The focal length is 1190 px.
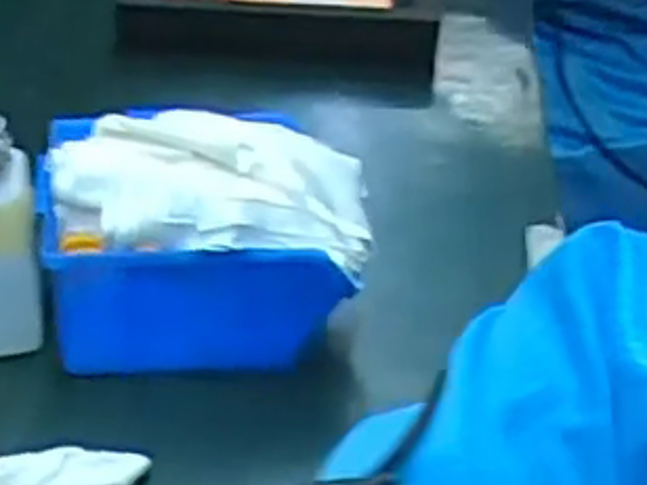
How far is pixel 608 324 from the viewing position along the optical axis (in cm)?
35.9

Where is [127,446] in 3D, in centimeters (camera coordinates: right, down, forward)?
(-7.6, 7.9, 45.9)

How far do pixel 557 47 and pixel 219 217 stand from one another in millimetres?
629

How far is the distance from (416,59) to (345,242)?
0.931 ft

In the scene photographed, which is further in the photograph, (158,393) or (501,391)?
(158,393)

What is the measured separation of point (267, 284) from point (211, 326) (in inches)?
1.24

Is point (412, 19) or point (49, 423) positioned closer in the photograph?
point (49, 423)

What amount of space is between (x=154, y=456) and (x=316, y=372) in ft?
0.294

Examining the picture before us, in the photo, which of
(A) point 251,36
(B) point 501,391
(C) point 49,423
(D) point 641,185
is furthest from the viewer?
(D) point 641,185

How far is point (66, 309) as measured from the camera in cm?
48.5

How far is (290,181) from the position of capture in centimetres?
49.7

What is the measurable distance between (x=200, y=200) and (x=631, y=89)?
0.676 metres

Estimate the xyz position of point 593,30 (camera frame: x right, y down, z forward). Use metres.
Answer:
(0.229, -0.181, 1.022)

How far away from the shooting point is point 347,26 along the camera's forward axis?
75.0 centimetres

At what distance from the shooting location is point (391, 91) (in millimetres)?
741

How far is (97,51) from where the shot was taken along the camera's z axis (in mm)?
975

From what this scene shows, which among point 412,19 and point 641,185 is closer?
point 412,19

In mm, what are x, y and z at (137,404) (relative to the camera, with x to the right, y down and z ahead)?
(-76, 66, 482)

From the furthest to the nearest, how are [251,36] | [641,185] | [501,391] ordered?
[641,185] → [251,36] → [501,391]

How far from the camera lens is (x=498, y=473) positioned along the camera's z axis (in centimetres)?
33.4

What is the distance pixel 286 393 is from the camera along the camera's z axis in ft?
1.662

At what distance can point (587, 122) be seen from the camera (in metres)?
1.060

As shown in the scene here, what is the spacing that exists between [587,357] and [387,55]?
0.421 m
